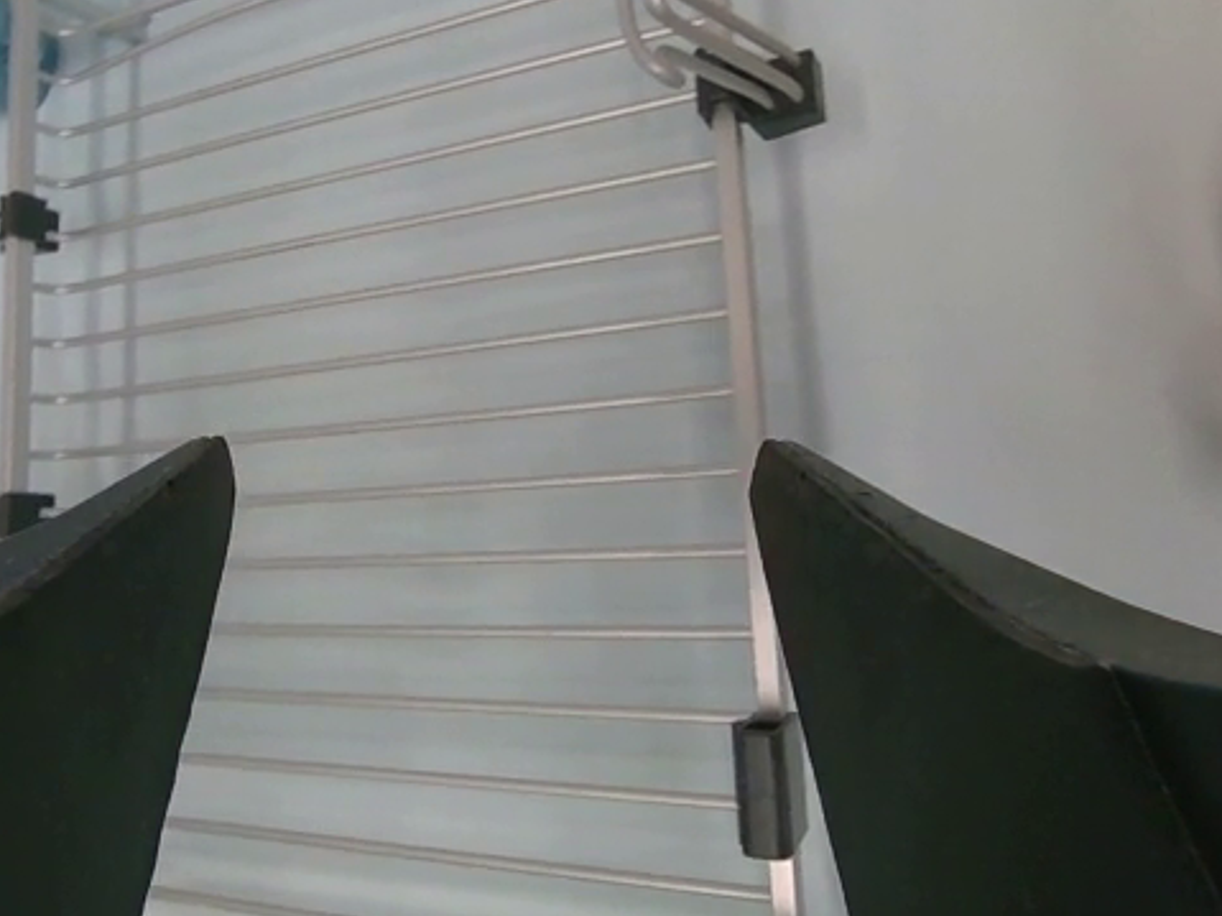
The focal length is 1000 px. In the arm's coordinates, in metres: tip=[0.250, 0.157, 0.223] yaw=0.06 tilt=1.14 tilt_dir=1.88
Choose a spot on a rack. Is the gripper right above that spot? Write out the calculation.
Rack: pixel (360, 210)
Where the gripper would land: (790, 502)
Offset right in the picture ≈ -0.167 m
Offset up in the picture ≈ 0.123 m
Picture right, in the arm's axes = (cos(yaw), sin(yaw)) = (cos(0.06), sin(0.06)) = (0.998, 0.060)
Picture up, in the arm's axes = (-sin(yaw), cos(yaw)) = (-0.060, 0.998)
Move = offset right * picture right + offset up * picture up = -0.167 * (0.998, 0.060) + 0.123 * (-0.060, 0.998) = (-0.174, 0.113) m
Target = tip + move = (0.250, 0.157) + (-0.174, 0.113) = (0.076, 0.270) m
Length of the move = sqrt((-0.174)^2 + 0.113^2) = 0.207 m
Lined up (within 0.02 m)? 0.207 >= 0.02, so no
